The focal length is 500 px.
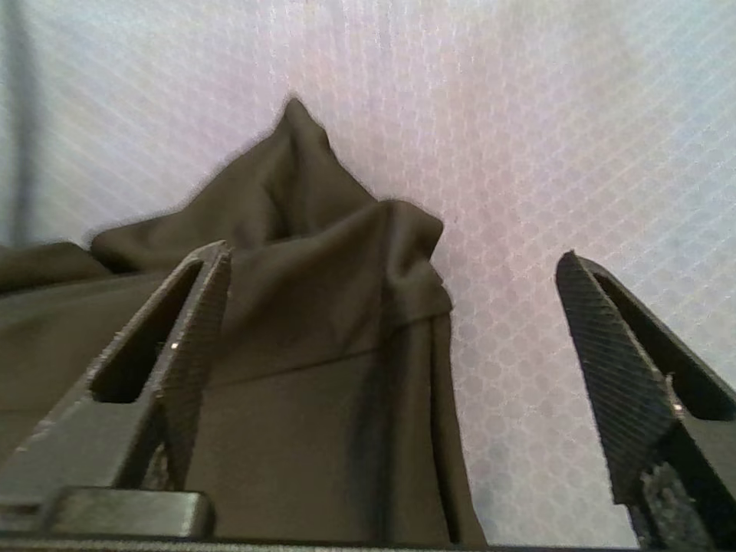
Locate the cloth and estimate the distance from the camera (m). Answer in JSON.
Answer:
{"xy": [320, 307], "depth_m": 0.173}

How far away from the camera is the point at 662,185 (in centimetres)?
19.8

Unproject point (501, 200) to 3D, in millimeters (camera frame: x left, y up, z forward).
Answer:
(-52, 30, 196)

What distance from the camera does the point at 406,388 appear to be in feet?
0.538

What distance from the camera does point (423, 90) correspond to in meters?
0.209

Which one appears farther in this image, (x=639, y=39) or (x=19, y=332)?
(x=639, y=39)

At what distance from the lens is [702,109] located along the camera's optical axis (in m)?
0.207

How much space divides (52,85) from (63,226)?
2.63 inches

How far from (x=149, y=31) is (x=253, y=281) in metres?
0.134

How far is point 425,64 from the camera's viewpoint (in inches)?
8.35

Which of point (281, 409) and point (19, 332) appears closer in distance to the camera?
point (19, 332)

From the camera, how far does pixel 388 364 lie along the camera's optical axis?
17.2cm

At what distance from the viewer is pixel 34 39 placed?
21.1 centimetres

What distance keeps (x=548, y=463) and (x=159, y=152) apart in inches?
7.39

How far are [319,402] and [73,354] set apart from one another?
79 mm

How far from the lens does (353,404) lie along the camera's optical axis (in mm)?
169

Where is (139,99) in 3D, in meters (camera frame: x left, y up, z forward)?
(0.097, 0.075, 0.205)
